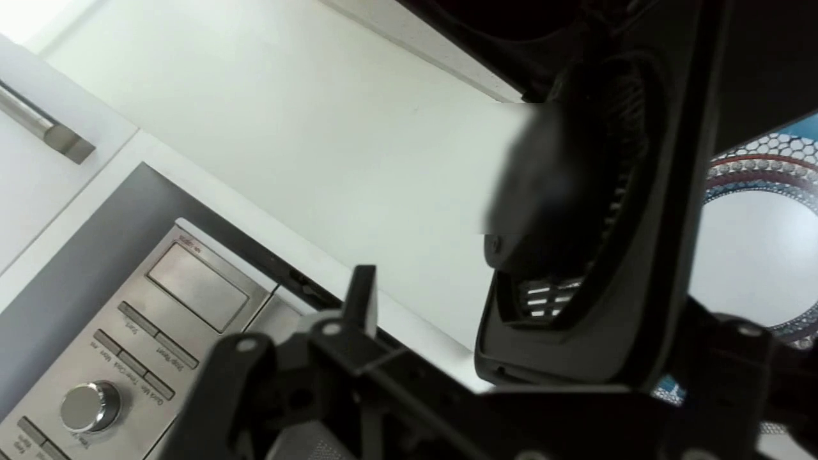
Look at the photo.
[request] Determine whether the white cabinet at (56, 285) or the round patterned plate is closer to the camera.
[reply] the white cabinet
